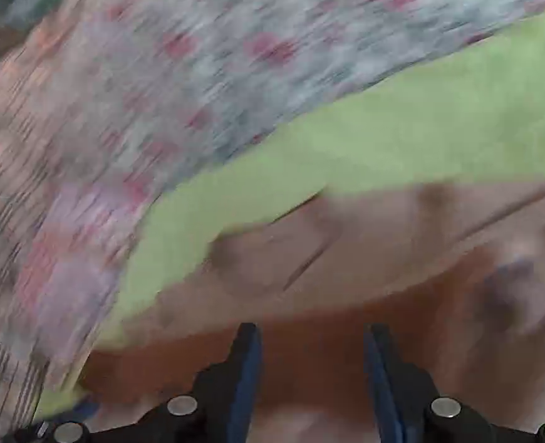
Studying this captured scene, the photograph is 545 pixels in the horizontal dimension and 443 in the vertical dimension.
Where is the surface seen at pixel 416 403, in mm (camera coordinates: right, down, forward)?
(33, 42, 77)

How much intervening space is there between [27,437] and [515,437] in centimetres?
33.7

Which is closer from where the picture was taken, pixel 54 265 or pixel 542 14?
pixel 542 14

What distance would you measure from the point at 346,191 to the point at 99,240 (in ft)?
1.656

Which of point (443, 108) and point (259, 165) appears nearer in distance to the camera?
point (443, 108)

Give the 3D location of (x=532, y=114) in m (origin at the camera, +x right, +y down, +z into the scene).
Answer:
(0.170, -0.073, 0.206)

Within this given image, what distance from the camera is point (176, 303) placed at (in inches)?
16.18

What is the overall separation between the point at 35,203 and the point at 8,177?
0.268 ft

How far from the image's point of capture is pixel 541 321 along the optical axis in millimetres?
134

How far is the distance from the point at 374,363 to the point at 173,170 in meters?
0.543

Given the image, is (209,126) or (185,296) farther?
(209,126)

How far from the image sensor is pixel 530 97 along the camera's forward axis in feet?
0.695

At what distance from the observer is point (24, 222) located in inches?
26.43

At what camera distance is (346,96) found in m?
0.368

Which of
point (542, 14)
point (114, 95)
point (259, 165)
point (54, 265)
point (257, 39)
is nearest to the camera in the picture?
point (542, 14)

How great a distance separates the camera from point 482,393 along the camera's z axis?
138mm

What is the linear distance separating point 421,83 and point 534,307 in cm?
22.0

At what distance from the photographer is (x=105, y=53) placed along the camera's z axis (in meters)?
0.468

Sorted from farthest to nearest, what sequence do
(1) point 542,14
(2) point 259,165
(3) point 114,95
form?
(3) point 114,95
(2) point 259,165
(1) point 542,14

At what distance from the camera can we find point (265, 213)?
1.285ft

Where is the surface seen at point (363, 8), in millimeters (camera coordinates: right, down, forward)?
(79, -196, 308)

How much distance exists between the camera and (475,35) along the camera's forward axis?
27.3 centimetres

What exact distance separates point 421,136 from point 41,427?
0.396 m
